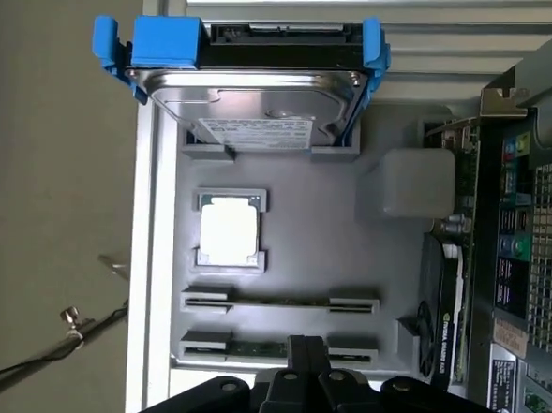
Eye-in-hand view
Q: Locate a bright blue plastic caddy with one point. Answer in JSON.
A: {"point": [166, 43]}
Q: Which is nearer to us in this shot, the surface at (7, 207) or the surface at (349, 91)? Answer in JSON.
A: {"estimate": "surface at (349, 91)"}
